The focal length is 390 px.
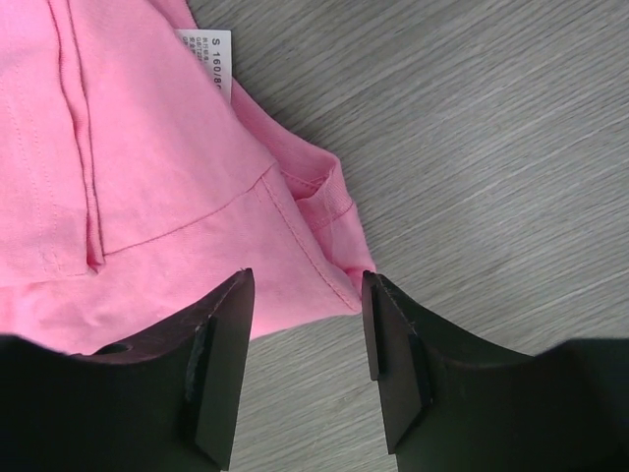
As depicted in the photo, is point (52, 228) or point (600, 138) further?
point (52, 228)

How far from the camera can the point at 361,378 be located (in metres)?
0.204

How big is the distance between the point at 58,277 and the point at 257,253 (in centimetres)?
10.1

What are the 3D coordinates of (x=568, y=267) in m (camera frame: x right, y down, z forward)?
(0.118, 0.015, 0.178)

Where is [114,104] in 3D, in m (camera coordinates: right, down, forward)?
(-0.086, -0.056, 0.162)

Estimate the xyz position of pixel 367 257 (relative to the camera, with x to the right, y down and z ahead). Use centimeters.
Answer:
(2.2, 1.0, 17.0)

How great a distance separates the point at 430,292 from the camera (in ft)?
0.609

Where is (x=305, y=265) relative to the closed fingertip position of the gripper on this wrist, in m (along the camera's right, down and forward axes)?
(-0.002, -0.005, 0.017)

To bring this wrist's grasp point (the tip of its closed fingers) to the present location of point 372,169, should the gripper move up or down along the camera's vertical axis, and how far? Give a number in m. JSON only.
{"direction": "up", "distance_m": 0.047}

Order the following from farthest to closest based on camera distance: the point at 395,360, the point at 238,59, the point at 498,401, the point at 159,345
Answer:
the point at 238,59 > the point at 395,360 > the point at 159,345 > the point at 498,401

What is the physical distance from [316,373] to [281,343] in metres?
0.026

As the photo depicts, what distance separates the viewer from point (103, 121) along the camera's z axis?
0.541ft

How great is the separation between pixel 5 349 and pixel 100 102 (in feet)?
0.516

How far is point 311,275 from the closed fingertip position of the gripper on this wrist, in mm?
18

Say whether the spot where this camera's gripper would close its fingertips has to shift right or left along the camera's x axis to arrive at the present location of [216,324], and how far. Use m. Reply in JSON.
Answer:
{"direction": "left", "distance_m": 0.021}

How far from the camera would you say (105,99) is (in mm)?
162

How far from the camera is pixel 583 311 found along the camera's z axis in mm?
185

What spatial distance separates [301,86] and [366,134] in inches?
1.32

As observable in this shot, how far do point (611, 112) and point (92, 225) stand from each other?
0.230m

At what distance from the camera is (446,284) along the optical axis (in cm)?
18.4

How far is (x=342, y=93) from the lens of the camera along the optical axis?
0.158 metres

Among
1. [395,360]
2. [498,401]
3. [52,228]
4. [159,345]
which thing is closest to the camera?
[498,401]

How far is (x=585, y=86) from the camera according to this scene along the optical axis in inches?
6.00

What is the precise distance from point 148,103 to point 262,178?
57mm

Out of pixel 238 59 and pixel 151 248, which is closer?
pixel 238 59

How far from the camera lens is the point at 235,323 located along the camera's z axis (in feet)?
0.377

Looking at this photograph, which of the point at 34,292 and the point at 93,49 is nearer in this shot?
the point at 93,49
